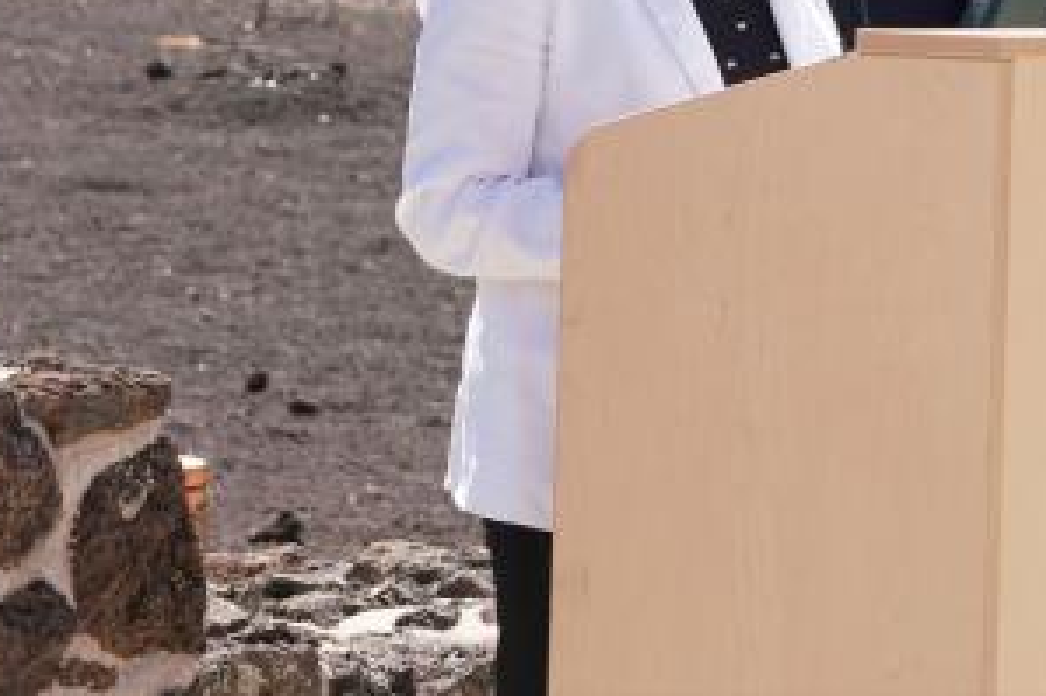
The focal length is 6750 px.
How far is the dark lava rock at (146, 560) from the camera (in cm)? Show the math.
Endpoints: (158, 437), (184, 654)
Real span ≈ 29.0 cm
Span in the image = √((184 − 158)² + (654 − 437)²) = 219 px
Depth = focal length × real span / span in the image = 6750 × 29.0 / 219 = 893.8 cm
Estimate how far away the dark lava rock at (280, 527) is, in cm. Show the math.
Endpoints: (249, 536), (304, 536)
Real span ≈ 11.5 cm
Span in the image = 304 − 249 = 55 px
Depth = focal length × real span / span in the image = 6750 × 11.5 / 55 = 1411.4 cm
